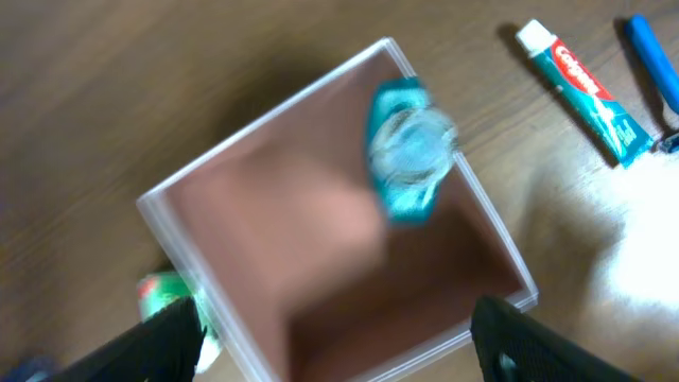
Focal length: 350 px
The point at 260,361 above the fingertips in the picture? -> Nope.
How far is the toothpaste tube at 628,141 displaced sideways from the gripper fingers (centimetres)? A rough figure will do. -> 23 centimetres to the right, approximately.
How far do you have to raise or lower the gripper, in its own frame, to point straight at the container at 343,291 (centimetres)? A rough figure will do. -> The gripper should go 15 centimetres down.
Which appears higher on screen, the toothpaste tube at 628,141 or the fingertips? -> The toothpaste tube at 628,141 is higher in the camera image.
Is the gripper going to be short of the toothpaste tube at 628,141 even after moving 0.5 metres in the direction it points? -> Nope
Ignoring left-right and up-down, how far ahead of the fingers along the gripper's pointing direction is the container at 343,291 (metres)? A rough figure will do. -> Roughly 0.18 metres.
